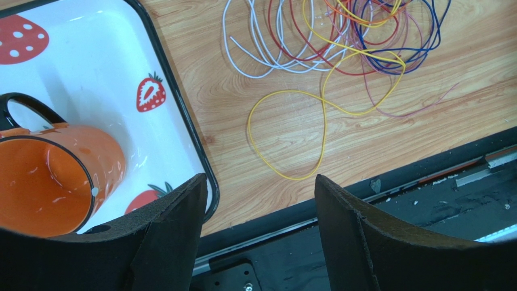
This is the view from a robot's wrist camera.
jaw tip to the orange mug distance (inches)	9.6
remaining gripper advance to the strawberry-print tray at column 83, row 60 (inches)	6.1
